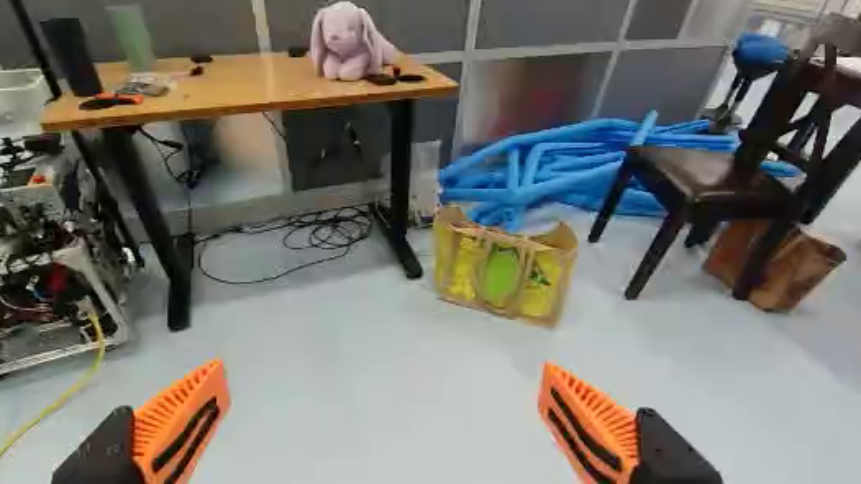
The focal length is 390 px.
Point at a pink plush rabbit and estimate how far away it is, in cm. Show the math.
Location: (348, 41)
Edge pixels: (317, 72), (375, 23)
Size in pixels = √((375 - 317)² + (72 - 23)²) = 76 px
Physical size ≈ 21.1 cm
Distance = focal length · physical size / size in pixels = 390 · 21.1 / 76 = 108.3 cm
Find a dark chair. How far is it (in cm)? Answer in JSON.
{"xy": [696, 176], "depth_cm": 131.4}
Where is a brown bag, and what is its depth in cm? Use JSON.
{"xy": [776, 269], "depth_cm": 140.6}
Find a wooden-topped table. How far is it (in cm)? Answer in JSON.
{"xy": [228, 95], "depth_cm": 103.6}
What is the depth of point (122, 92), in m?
1.010
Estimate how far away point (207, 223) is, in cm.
180.7
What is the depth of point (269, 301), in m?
1.485
